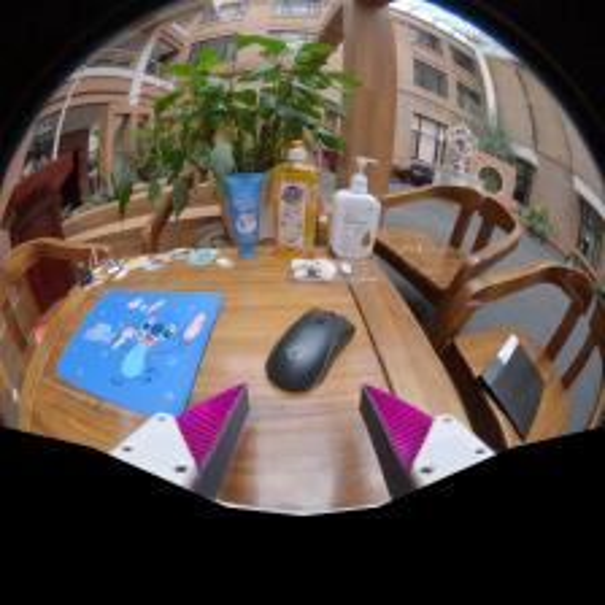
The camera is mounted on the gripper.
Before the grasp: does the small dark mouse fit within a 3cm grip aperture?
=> no
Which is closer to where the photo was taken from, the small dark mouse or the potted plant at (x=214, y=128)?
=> the small dark mouse
